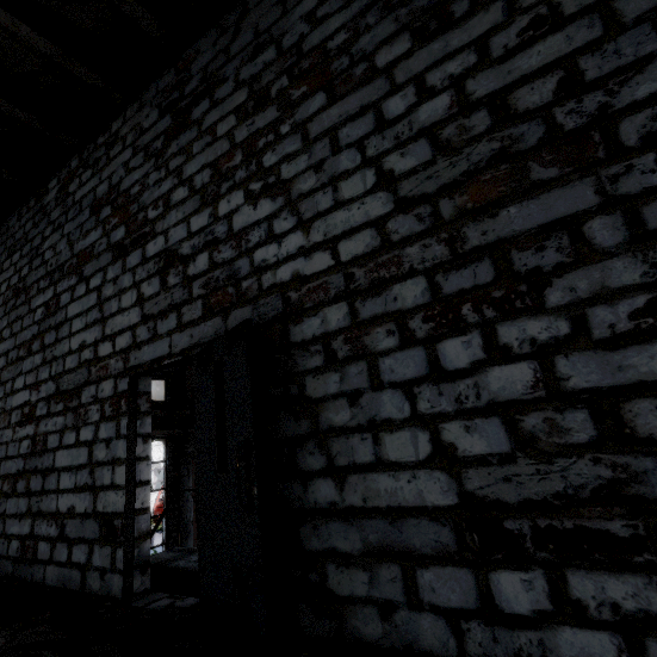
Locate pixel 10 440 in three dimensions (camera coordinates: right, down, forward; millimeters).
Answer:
(-4795, 1679, 5566)

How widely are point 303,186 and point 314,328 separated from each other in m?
1.31

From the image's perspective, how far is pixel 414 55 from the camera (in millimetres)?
2971

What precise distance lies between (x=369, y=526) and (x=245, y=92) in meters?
4.29

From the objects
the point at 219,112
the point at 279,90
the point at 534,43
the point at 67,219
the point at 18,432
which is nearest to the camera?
the point at 534,43

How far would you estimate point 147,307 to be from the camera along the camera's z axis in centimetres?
429

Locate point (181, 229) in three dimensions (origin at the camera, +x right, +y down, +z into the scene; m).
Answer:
(-1.66, -1.12, 4.20)

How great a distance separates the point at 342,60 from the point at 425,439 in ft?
10.7

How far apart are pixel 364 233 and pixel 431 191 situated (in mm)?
556

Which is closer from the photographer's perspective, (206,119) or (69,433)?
(206,119)

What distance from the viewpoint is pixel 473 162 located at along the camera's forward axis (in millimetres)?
2578

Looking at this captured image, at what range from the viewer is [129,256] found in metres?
4.69

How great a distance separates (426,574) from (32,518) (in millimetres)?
5144

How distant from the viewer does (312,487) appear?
280 centimetres

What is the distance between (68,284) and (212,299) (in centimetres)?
325

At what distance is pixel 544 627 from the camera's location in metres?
2.00

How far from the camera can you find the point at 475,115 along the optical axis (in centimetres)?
263

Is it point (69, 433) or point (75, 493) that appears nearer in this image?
point (75, 493)

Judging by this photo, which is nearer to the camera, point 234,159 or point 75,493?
point 234,159

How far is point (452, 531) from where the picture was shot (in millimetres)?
2281

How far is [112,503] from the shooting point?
3.99 m

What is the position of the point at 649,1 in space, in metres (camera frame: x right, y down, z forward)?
(1.82, -1.86, 2.21)

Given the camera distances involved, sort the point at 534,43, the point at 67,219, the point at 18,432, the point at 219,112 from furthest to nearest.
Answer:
1. the point at 67,219
2. the point at 18,432
3. the point at 219,112
4. the point at 534,43
